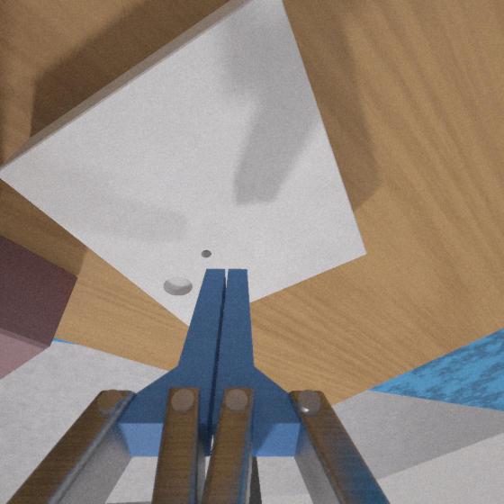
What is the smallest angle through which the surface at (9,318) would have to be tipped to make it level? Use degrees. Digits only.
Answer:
90
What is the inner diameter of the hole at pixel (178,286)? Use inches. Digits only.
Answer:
0.6
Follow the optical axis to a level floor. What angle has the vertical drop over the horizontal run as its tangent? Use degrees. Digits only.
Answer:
47
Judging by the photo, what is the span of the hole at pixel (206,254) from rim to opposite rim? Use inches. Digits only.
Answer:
0.2
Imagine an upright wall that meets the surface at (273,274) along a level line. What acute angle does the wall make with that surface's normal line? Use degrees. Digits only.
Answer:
0
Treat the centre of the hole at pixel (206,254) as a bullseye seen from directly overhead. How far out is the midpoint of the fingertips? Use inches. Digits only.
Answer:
0.5
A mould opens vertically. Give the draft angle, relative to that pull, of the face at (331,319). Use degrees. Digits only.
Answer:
90
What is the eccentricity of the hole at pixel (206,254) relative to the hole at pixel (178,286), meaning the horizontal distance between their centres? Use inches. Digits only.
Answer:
1.0
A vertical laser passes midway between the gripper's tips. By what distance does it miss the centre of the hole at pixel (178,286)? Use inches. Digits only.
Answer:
1.6
